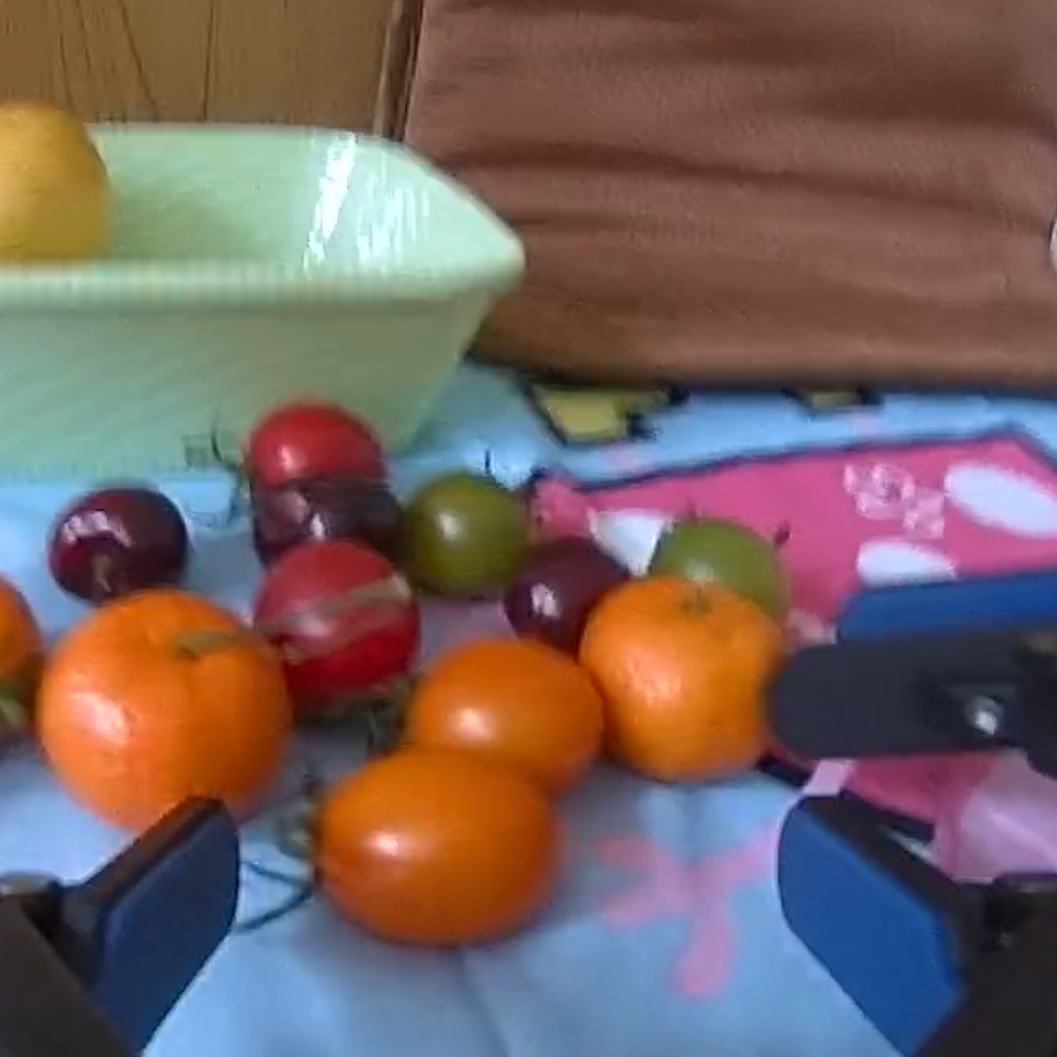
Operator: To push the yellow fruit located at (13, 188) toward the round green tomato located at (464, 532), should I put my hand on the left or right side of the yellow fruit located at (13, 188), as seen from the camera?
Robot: left
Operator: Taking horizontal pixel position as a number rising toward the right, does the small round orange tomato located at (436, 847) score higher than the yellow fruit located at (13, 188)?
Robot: yes
